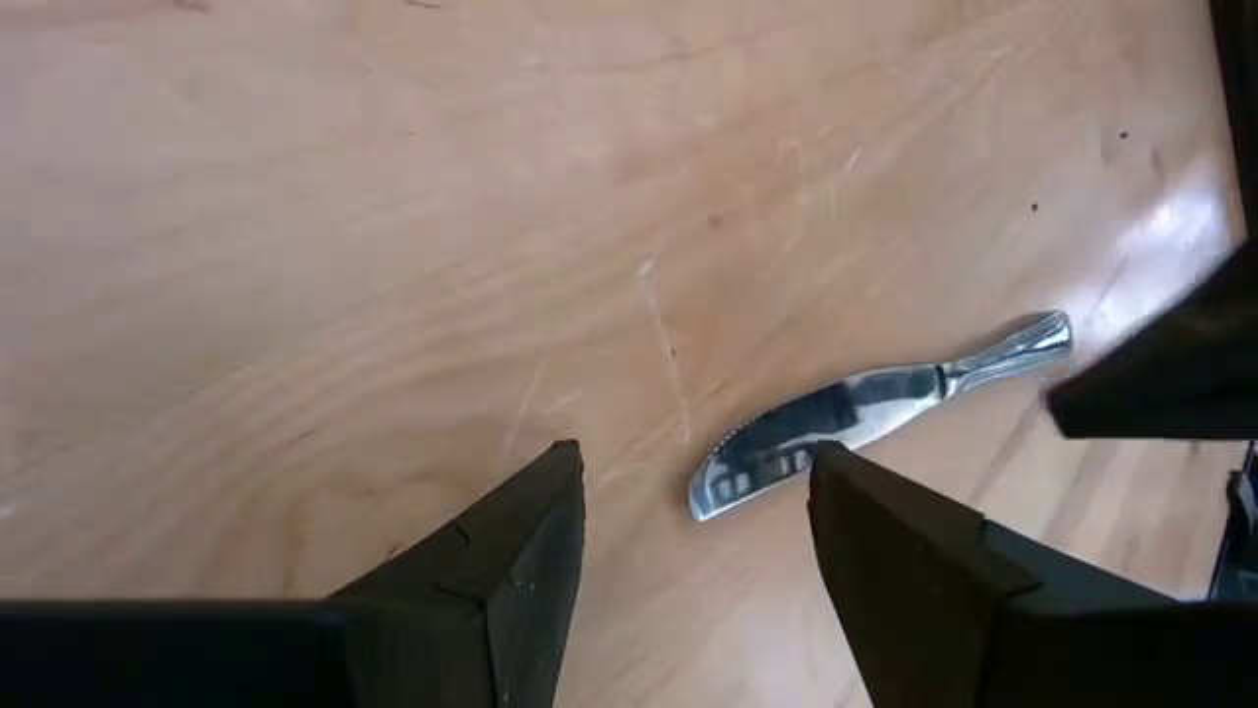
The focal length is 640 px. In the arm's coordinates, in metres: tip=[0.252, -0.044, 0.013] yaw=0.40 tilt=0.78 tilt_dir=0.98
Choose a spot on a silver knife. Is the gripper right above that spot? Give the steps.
Silver knife: at (865, 412)
Where the gripper would land: (620, 461)
Error right in the image ≈ 0.079 m
Error up in the image ≈ 0.008 m
Image right, in the arm's axes = (cos(yaw), sin(yaw)) = (cos(0.40), sin(0.40)) = (0.921, 0.389)
Image up, in the arm's axes = (-sin(yaw), cos(yaw)) = (-0.389, 0.921)
Move = error right × image right + error up × image up = 0.079 × (0.921, 0.389) + 0.008 × (-0.389, 0.921) = (0.070, 0.038) m
New position = tip + move = (0.252, -0.044) + (0.070, 0.038) = (0.322, -0.006) m
Distance to move = √(0.070² + 0.038²) = 0.080 m
Lined up (within 0.02 m)? 0.080 ≥ 0.02, so no
